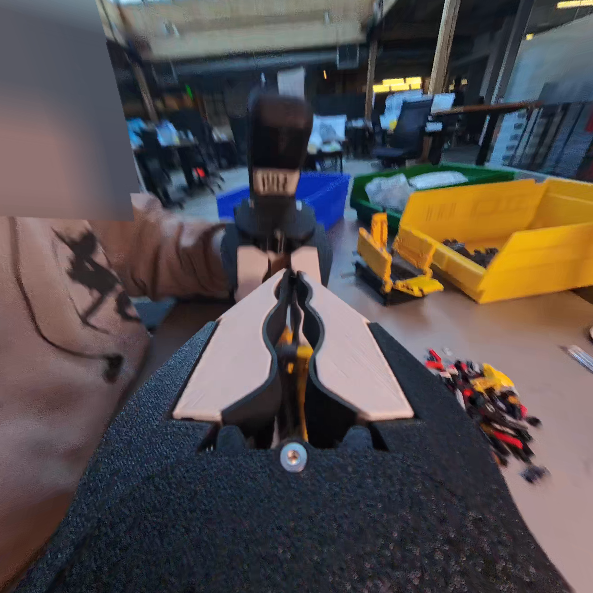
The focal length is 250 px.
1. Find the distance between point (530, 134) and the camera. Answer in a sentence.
Point (530, 134) has a depth from the camera of 4.24 m.
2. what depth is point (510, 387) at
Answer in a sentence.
The estimated depth of point (510, 387) from the camera is 0.23 m.
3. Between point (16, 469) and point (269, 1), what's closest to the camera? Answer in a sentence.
Checking point (16, 469) against point (269, 1), the one with less depth is point (16, 469).
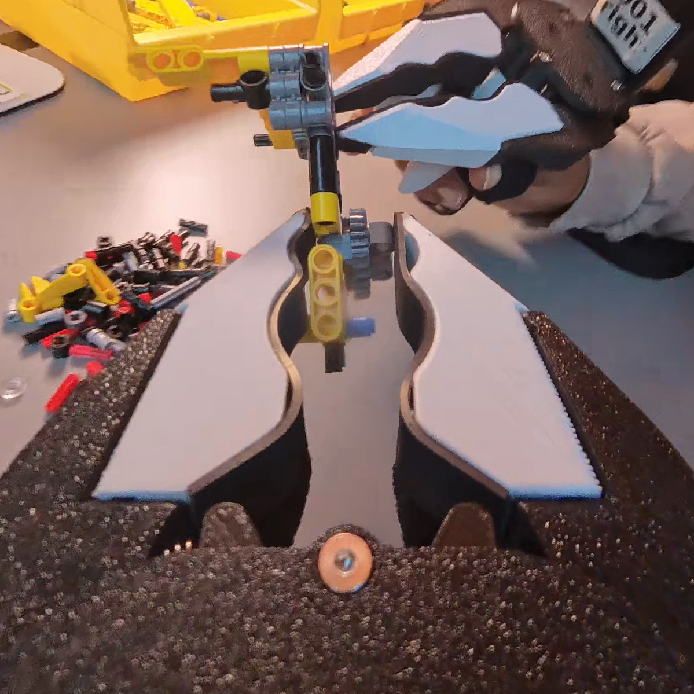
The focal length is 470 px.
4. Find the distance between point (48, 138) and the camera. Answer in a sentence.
Point (48, 138) has a depth from the camera of 0.28 m.
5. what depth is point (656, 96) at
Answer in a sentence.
The estimated depth of point (656, 96) from the camera is 0.85 m.
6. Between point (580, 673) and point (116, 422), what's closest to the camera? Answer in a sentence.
Checking point (580, 673) against point (116, 422), the one with less depth is point (580, 673).
